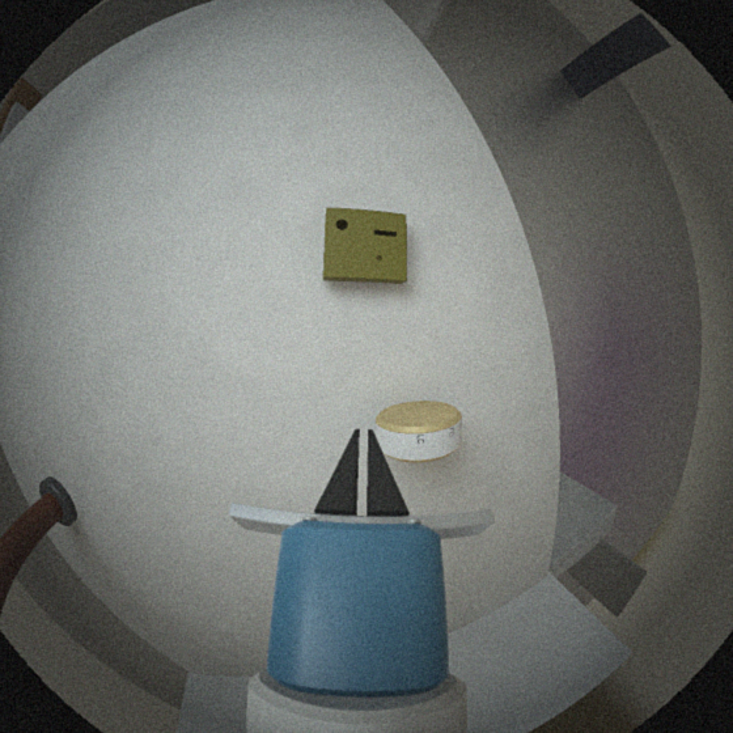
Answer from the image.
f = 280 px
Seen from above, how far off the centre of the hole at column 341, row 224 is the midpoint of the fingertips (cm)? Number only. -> 15.2
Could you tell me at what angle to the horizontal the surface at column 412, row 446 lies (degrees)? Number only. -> 28
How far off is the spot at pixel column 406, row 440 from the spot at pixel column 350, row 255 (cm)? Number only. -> 17.8
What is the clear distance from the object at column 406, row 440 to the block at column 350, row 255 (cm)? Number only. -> 12.8
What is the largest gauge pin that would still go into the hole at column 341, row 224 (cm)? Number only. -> 1.2
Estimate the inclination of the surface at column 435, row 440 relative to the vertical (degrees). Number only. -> 89
